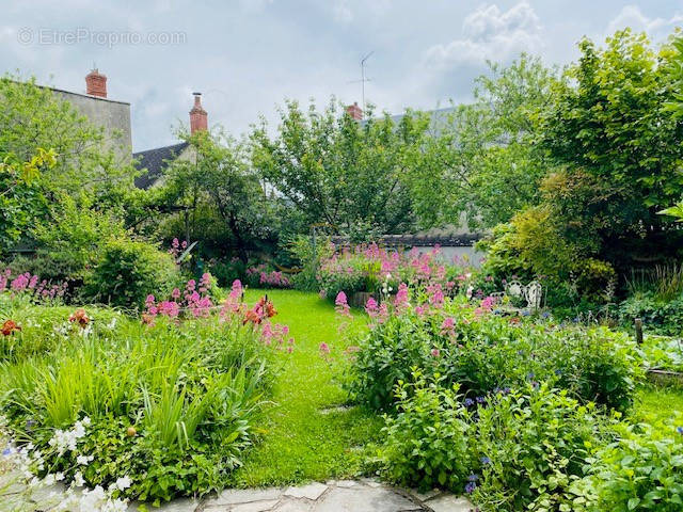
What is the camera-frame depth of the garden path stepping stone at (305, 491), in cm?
279.9
